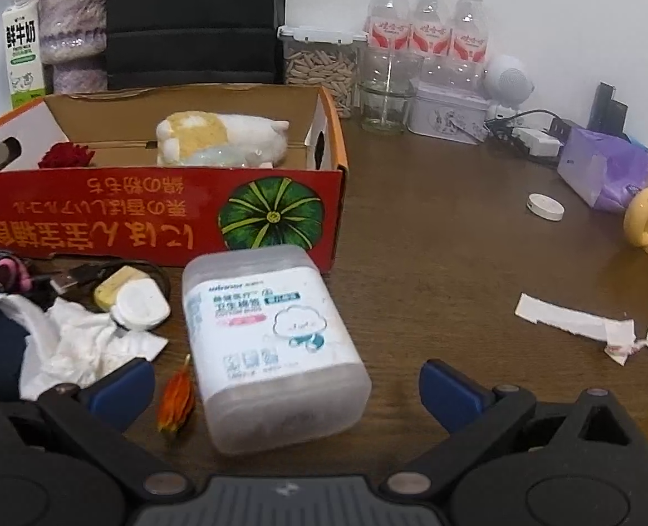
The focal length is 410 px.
**Question:** Please report the distance between the lens and point (259, 61). Measure in cm.
**Answer:** 50.9 centimeters

**Question:** Which has more distance from the camera: the cotton swab box at (272, 341) or the red cardboard box at (133, 219)?
**Answer:** The red cardboard box

**Question:** camera to the orange flower at (177, 402) distance pls
Measure in cm.
**Answer:** 16.0 centimeters

**Question:** Depth estimate for the white lid at (546, 206), please. Measure in cm.
**Answer:** 37.7 centimeters

